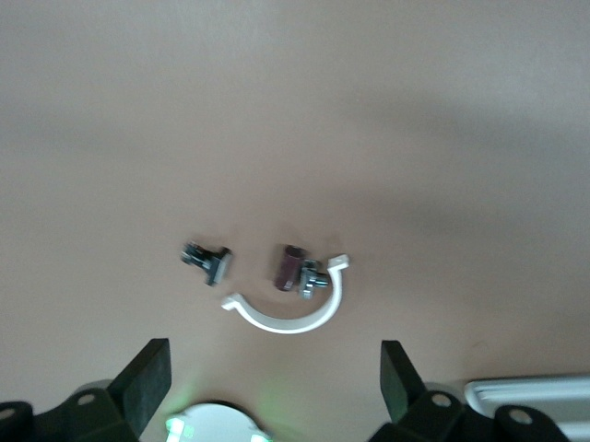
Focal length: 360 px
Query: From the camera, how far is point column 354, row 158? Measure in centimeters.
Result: The camera is 44.8 centimeters from point column 354, row 158.
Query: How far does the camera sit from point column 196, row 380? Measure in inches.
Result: 25.0 inches from the camera.
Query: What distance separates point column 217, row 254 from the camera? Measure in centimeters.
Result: Point column 217, row 254 sits about 50.2 centimeters away.
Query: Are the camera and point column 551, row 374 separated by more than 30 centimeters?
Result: Yes
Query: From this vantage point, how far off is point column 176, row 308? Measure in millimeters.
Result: Approximately 566 millimeters.
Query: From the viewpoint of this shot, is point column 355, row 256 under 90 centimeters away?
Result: Yes
